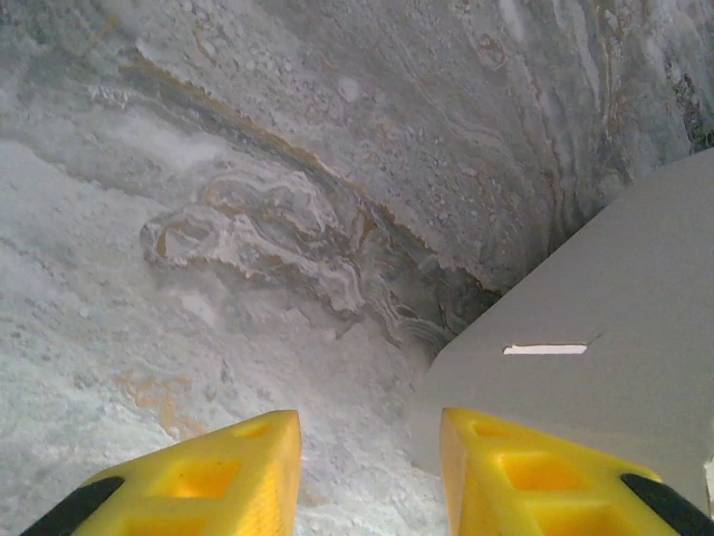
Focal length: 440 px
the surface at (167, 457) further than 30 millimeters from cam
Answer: Yes.
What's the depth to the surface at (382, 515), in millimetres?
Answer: 250 millimeters.
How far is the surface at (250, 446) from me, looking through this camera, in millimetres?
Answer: 73 millimeters.
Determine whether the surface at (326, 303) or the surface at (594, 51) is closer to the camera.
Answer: The surface at (326, 303).
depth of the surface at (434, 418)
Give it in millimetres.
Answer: 212 millimeters.
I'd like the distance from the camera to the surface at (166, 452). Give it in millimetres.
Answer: 71 millimeters.
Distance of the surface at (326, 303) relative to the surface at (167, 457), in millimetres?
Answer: 141 millimeters.
